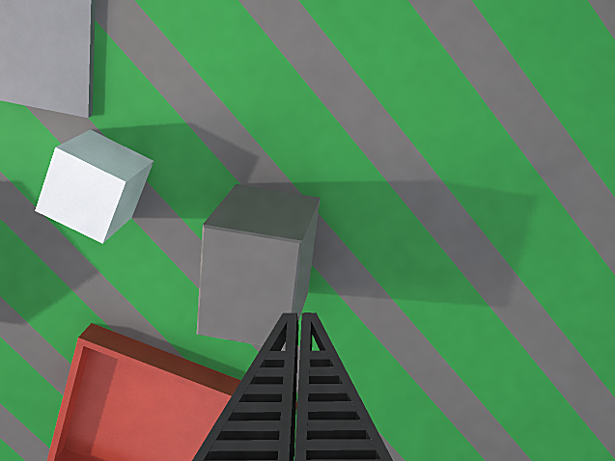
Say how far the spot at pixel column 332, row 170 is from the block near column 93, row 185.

9.9 cm

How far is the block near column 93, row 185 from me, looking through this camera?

27.1 cm

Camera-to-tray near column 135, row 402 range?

34.5 cm

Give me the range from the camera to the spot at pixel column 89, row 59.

28.0 cm

